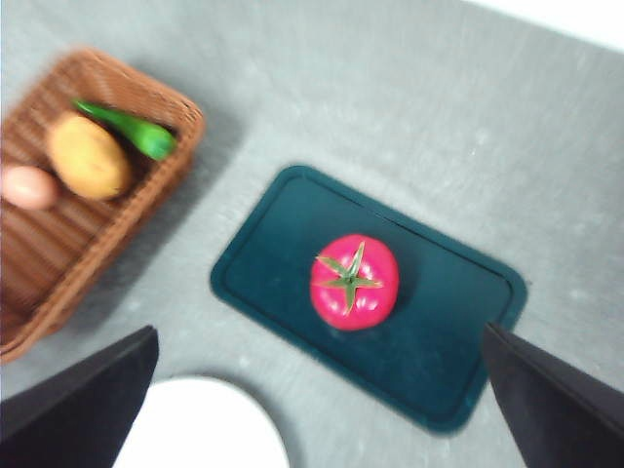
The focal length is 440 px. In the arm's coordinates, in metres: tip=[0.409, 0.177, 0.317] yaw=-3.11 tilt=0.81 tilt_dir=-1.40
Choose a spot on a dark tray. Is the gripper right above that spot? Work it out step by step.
Dark tray: pixel (416, 361)
Where the gripper would land: (365, 405)
Offset right in the image ≈ 0.047 m
Offset up in the image ≈ 0.036 m
Image right, in the arm's axes = (cos(yaw), sin(yaw)) = (cos(-3.11), sin(-3.11)) = (-1.000, -0.032)
Image up, in the arm's axes = (-sin(yaw), cos(yaw)) = (0.032, -1.000)
Move = offset right × image right + offset up × image up = 0.047 × (-1.000, -0.032) + 0.036 × (0.032, -1.000) = (-0.046, -0.038) m
Target = tip + move = (0.409, 0.177) + (-0.046, -0.038) = (0.363, 0.139) m
Length of the move = √((-0.046)² + (-0.038)²) = 0.060 m
Lined up (within 0.02 m)? 0.060 ≥ 0.02, so no
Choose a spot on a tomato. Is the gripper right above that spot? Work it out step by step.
Tomato: pixel (354, 282)
Where the gripper would land: (365, 405)
Offset right in the image ≈ -0.002 m
Offset up in the image ≈ 0.087 m
Image right, in the arm's axes = (cos(yaw), sin(yaw)) = (cos(-3.11), sin(-3.11)) = (-1.000, -0.032)
Image up, in the arm's axes = (-sin(yaw), cos(yaw)) = (0.032, -1.000)
Move = offset right × image right + offset up × image up = -0.002 × (-1.000, -0.032) + 0.087 × (0.032, -1.000) = (0.005, -0.087) m
Target = tip + move = (0.409, 0.177) + (0.005, -0.087) = (0.414, 0.090) m
Length of the move = √(0.005² + (-0.087)²) = 0.087 m
Lined up (within 0.02 m)? 0.087 ≥ 0.02, so no
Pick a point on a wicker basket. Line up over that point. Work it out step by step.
Wicker basket: pixel (57, 249)
Where the gripper would land: (365, 405)
Offset right in the image ≈ -0.305 m
Offset up in the image ≈ 0.148 m
Image right, in the arm's axes = (cos(yaw), sin(yaw)) = (cos(-3.11), sin(-3.11)) = (-1.000, -0.032)
Image up, in the arm's axes = (-sin(yaw), cos(yaw)) = (0.032, -1.000)
Move = offset right × image right + offset up × image up = -0.305 × (-1.000, -0.032) + 0.148 × (0.032, -1.000) = (0.310, -0.138) m
Target = tip + move = (0.409, 0.177) + (0.310, -0.138) = (0.719, 0.039) m
Length of the move = √(0.310² + (-0.138)²) = 0.339 m
Lined up already (within 0.02 m)? 0.339 ≥ 0.02, so no
